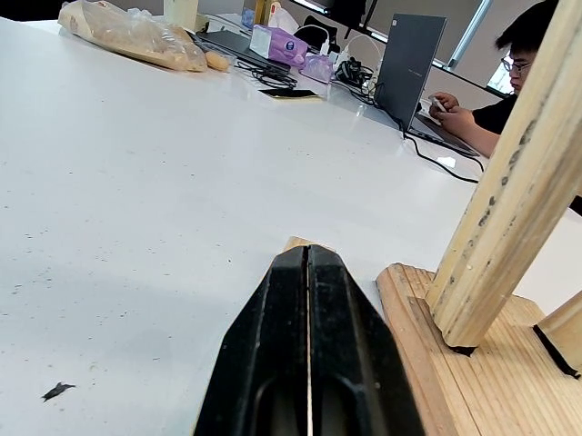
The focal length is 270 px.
### Could you check if the spot at column 66, row 383 is closer to the camera than 0.17 m?
Yes

### Say whether the spot at column 155, row 170 sits closer to the lens than the spot at column 45, row 411 does.
No

### I need the actual distance from the spot at column 45, row 411 to the spot at column 66, row 383, not the on-screen one. (Unit: m) Number only.
0.010

### depth of the spot at column 463, row 181
(Unit: m) Number only.
0.537

### Distance of the spot at column 193, row 393 from the lens? (Unit: m) Number only.
0.113

### How far away from the viewer does the spot at column 160, row 368 sit? (Unit: m) Number only.
0.116

### Depth of the spot at column 380, row 187 from the viewer? (Unit: m) Number only.
0.365

### What's the as-the-crow-flies distance from the spot at column 193, row 393 to the spot at column 380, row 187? (Unit: m) Number only.
0.320

